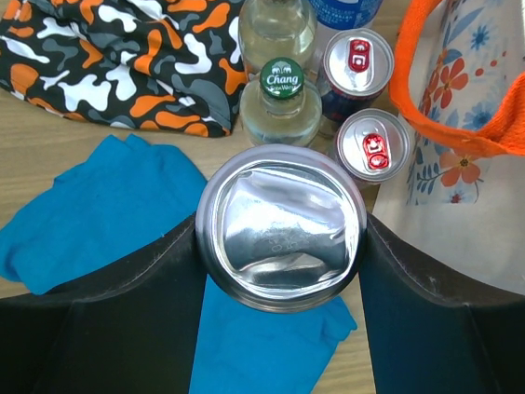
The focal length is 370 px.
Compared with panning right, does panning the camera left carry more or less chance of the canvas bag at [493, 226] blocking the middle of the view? less
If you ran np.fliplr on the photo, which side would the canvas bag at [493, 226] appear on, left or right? left
